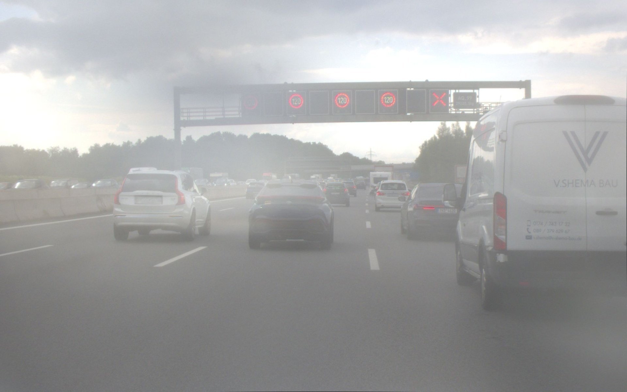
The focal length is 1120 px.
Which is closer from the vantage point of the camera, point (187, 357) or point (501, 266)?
point (187, 357)

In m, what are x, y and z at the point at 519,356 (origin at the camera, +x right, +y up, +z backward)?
(1.84, -1.44, -9.90)

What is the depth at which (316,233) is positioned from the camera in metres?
22.9

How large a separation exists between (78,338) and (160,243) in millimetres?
14680

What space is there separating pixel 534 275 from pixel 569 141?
55.6 inches

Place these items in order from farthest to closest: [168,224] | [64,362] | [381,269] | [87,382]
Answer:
[168,224]
[381,269]
[64,362]
[87,382]

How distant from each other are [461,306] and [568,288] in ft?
9.39

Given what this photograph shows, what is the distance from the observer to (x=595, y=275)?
37.3ft

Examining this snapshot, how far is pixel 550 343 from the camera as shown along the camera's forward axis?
11.1m

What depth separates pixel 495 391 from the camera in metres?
8.25

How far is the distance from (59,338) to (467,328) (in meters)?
4.14

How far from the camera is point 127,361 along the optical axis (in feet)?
31.2

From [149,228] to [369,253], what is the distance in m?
5.18

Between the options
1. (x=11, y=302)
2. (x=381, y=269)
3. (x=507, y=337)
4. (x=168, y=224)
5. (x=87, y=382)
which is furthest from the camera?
(x=168, y=224)

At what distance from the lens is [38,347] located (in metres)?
10.1

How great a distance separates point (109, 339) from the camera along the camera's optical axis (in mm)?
10655

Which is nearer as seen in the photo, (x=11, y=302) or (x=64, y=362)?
(x=64, y=362)

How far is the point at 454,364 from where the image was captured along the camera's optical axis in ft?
31.2

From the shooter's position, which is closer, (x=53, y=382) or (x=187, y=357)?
(x=53, y=382)

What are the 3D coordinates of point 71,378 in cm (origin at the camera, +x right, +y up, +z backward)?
(-181, -139, -845)

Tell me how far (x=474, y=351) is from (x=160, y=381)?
3379 millimetres

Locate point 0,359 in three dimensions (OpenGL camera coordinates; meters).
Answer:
(-2.57, -1.38, -9.28)

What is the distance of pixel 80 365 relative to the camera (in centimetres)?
919
